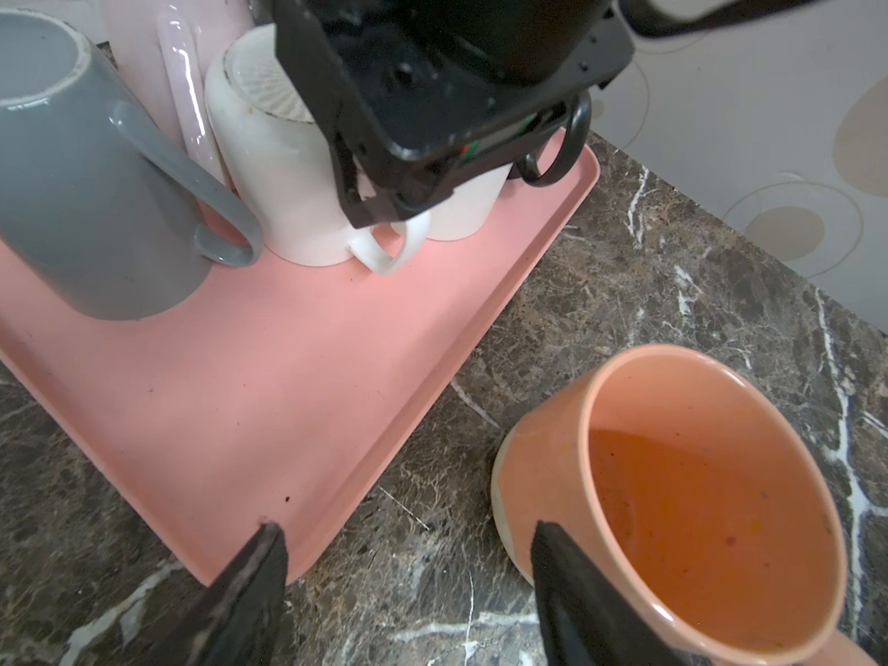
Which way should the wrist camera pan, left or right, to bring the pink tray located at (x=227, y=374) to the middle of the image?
left
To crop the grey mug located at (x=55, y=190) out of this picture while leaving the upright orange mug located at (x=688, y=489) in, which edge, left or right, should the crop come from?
left
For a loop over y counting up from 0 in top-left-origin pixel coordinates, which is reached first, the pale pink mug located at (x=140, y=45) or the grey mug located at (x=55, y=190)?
the pale pink mug
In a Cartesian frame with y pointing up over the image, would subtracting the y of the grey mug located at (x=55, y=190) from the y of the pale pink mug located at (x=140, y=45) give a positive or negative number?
positive
